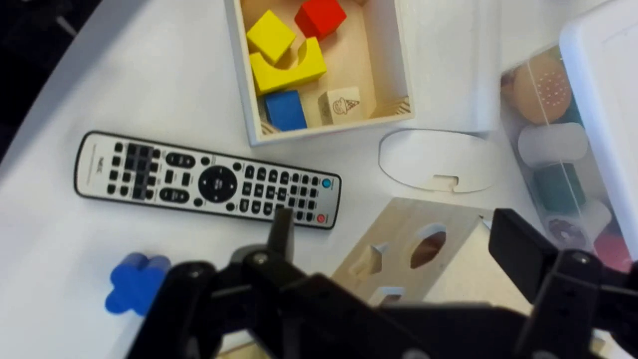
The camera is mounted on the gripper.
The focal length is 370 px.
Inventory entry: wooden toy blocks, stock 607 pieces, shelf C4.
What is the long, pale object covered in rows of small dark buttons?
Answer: It's a remote control.
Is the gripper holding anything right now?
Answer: No, its fingers are open and don't appear to be holding anything.
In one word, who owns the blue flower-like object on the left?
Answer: Unknown
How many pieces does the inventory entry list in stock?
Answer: 607 pieces
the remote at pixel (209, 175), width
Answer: 49 mm
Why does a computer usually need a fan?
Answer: A fan moves hot air away from parts like the processor so they don't overheat.
